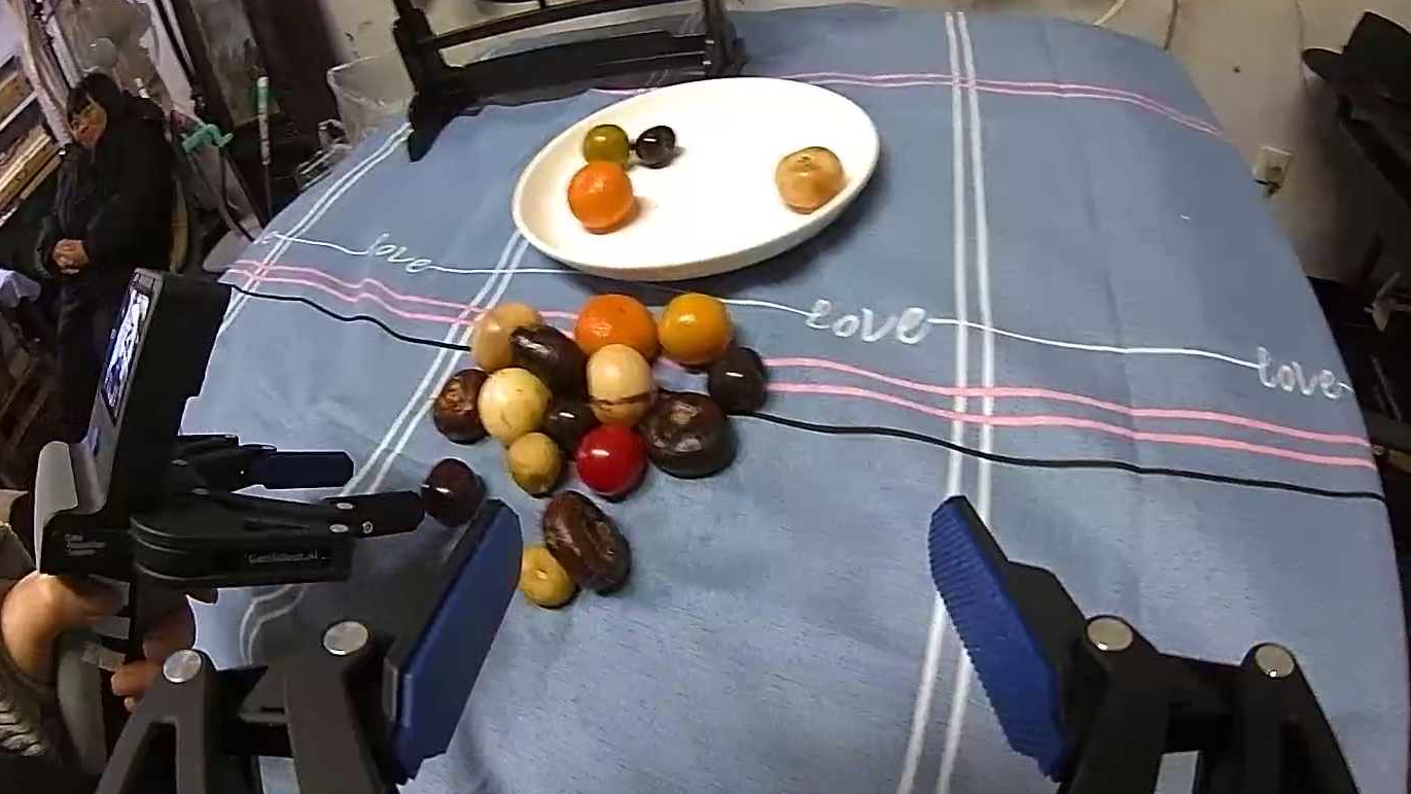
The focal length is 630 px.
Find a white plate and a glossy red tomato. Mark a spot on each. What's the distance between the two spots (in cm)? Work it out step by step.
White plate: pixel (706, 214), depth ≈ 41.9 cm
Glossy red tomato: pixel (609, 460), depth ≈ 27.2 cm
Gap across the image ≈ 14.2 cm
Depth gap = 41.9 − 27.2 = 14.7 cm
Distance = √(gap across the image² + depth gap²) = √(14.2² + 14.7²) = 20.4 cm
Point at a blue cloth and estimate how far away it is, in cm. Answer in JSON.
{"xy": [740, 777], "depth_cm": 18.4}
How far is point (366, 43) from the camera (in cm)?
140.6
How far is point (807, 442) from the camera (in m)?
0.284
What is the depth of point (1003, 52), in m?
0.509
